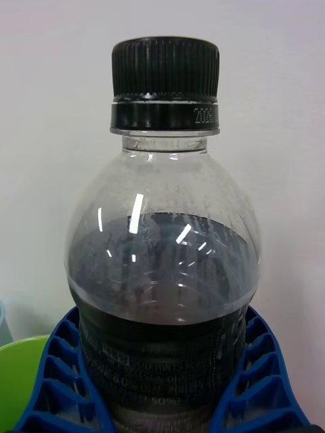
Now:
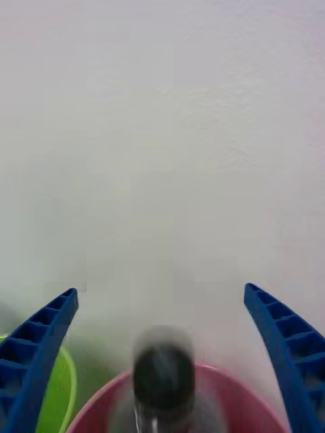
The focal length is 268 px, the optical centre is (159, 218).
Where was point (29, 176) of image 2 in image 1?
[50, 191]
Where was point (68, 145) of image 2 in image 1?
[85, 162]
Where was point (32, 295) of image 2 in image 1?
[52, 302]
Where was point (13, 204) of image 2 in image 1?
[35, 217]
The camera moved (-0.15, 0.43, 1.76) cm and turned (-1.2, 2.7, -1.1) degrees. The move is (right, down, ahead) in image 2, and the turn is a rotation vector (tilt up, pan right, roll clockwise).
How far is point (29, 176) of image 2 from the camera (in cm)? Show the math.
In image 1: (50, 191)
Lens distortion: small
With the camera's turn undone = (50, 191) rotated by (1.2, -2.7, 1.1) degrees = (35, 182)
Parallax in x = 35 - 29 = 6 px, too small to triangulate
Depth ≈ 29.0 cm
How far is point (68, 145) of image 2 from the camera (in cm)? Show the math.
In image 1: (85, 162)
Lens distortion: small
With the camera's turn undone = (85, 162) rotated by (1.2, -2.7, 1.1) degrees = (72, 154)
Parallax in y = 154 - 145 = 9 px, too small to triangulate
Depth ≈ 26.2 cm
